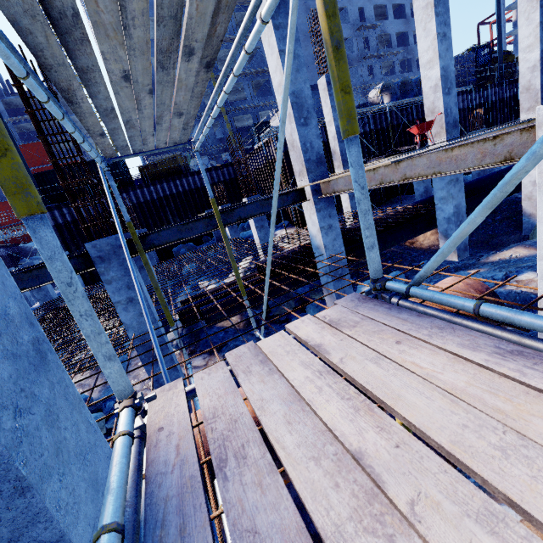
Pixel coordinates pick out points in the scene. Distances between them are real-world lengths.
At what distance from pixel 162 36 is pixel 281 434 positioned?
256 centimetres

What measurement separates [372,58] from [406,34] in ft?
31.1

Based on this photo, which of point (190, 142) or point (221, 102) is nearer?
point (221, 102)

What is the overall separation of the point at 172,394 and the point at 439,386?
3.65ft

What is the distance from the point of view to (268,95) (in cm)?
4094

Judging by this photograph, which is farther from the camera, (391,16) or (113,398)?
(391,16)

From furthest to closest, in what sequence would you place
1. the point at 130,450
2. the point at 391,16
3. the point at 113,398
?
the point at 391,16, the point at 113,398, the point at 130,450

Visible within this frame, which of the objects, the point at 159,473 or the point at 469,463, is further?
the point at 159,473

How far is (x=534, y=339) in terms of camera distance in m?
1.02

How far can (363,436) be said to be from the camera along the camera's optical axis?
2.66ft

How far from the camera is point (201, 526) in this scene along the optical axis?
709 mm

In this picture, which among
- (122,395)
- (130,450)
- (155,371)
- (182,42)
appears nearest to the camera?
(130,450)

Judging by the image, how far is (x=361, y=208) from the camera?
156 centimetres

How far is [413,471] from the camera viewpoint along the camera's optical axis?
27.0 inches

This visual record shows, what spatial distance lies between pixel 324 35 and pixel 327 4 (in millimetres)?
111

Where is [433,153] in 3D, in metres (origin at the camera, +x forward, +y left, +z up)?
(4.02, -2.40, 1.75)

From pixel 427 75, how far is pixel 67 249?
896 inches

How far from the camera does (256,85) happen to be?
1612 inches

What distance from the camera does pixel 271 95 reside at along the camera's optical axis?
40.1 meters

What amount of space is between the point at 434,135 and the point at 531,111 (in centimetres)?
501

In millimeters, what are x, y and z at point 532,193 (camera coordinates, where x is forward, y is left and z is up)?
(10852, -10428, 3137)

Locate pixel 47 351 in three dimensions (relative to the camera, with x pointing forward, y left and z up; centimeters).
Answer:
(136, 112, -40)

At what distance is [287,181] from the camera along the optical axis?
57.1 ft
